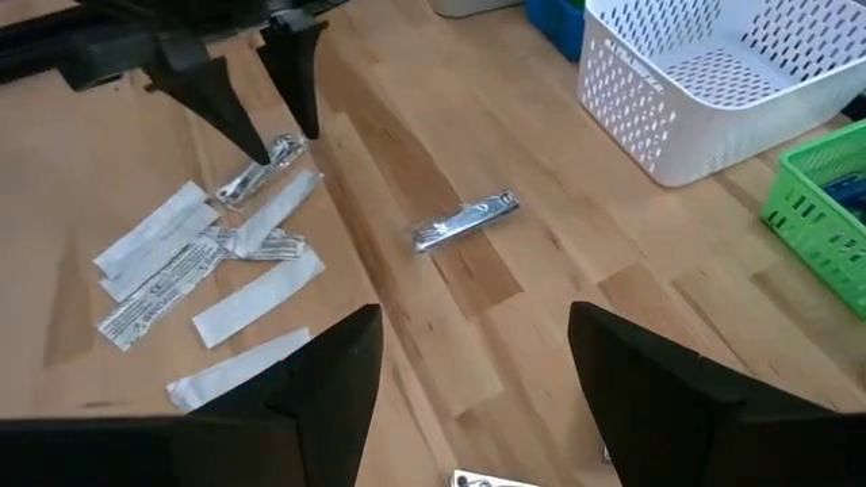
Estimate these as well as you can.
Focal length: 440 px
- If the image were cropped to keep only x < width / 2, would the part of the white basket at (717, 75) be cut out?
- Yes
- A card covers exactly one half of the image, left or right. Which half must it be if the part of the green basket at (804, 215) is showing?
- Left
